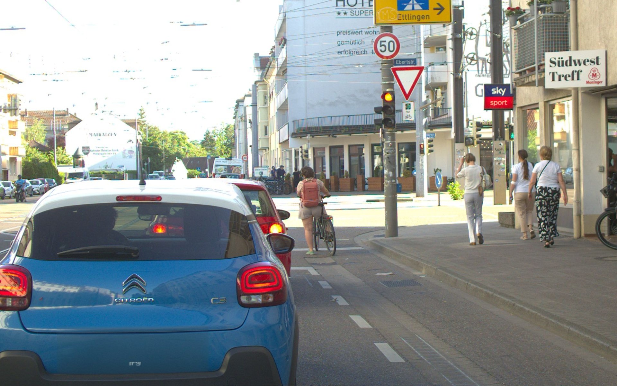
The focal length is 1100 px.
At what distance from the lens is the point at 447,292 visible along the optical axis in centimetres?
1411

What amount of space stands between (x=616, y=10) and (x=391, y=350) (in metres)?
10.3

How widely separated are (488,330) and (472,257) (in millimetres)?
6942

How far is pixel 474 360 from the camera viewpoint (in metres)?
9.17

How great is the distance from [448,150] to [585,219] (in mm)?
48880

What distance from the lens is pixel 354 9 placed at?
74608mm

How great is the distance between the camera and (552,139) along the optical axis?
21.8 metres

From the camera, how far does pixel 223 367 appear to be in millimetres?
5412

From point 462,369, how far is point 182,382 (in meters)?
3.95

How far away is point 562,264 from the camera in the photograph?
15491 millimetres

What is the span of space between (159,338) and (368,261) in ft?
47.0

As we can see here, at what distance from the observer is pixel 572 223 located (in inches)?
826

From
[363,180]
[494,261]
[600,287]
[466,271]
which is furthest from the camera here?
[363,180]

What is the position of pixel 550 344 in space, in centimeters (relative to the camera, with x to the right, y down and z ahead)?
(216, 137, 973)

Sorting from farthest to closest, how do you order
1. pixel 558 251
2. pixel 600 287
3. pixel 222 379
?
pixel 558 251
pixel 600 287
pixel 222 379

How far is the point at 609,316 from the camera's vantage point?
1052 centimetres

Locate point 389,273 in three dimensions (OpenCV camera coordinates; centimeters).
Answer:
(130, 130, 1707)

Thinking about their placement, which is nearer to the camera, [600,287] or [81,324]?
[81,324]

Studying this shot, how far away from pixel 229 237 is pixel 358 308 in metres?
7.14

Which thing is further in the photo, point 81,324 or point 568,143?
point 568,143

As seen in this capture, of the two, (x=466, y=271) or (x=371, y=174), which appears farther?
(x=371, y=174)

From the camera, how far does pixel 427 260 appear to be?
17.7 metres

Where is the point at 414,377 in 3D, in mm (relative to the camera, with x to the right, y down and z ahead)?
(827, 1431, 8426)
